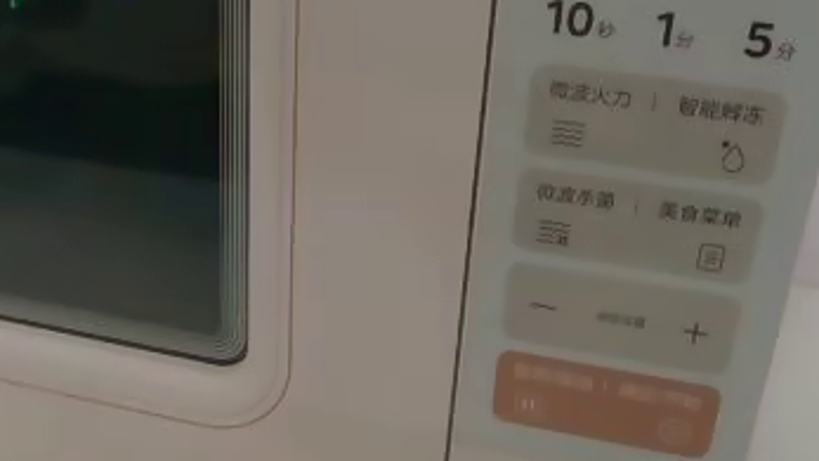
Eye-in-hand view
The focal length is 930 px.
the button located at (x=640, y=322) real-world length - 56mm
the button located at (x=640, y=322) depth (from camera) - 234mm
